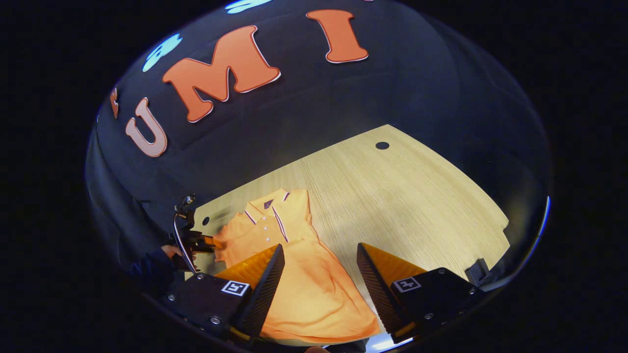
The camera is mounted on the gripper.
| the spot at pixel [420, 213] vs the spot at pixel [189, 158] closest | the spot at pixel [420, 213] |
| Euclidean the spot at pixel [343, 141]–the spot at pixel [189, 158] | 0.657 m |
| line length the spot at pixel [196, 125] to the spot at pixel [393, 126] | 0.803 m |
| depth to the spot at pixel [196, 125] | 0.399 m |
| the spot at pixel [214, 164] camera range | 0.547 m |
